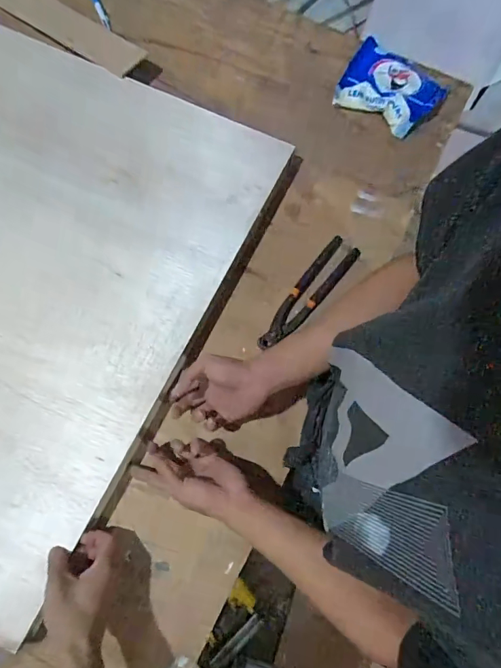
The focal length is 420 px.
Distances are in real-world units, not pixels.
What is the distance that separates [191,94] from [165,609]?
835 millimetres

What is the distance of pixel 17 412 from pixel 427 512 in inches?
20.47

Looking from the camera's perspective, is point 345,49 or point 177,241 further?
point 345,49

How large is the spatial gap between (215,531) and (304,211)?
0.508 m

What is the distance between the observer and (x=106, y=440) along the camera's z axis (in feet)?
1.785

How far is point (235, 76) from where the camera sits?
0.790m

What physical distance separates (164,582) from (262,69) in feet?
2.773

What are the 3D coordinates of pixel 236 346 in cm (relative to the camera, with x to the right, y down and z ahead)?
(-2.4, 2.3, 64.2)

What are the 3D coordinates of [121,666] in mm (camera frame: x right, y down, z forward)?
(-161, 415, 485)

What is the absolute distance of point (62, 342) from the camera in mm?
581

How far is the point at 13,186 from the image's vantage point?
2.187ft

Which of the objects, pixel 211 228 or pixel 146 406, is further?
pixel 211 228

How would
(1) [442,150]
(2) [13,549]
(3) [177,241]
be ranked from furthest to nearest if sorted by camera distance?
(1) [442,150]
(3) [177,241]
(2) [13,549]

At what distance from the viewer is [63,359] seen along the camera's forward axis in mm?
571

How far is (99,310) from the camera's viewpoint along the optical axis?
601 mm

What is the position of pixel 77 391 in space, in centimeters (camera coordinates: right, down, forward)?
(-24.0, 8.1, 55.8)

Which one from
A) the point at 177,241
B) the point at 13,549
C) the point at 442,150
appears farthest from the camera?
the point at 442,150

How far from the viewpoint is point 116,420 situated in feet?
1.813

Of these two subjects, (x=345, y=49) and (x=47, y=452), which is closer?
(x=47, y=452)

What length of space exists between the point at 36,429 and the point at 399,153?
0.713 m

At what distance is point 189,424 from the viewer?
0.597 m

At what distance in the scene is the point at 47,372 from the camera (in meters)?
0.564

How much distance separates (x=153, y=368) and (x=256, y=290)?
20.6 centimetres
